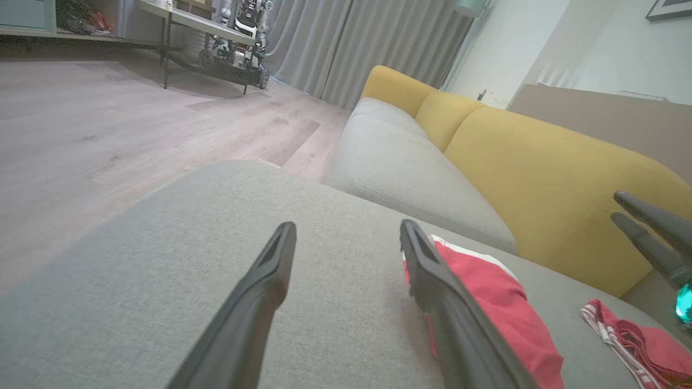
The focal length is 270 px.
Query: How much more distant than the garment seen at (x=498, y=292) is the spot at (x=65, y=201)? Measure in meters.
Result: approx. 0.429 metres
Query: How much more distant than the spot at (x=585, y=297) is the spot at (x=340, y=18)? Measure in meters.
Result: approx. 2.755 metres
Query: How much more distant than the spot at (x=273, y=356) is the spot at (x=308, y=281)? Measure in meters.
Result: approx. 0.073 metres
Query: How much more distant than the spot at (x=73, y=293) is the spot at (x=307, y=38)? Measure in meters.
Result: approx. 3.184 metres
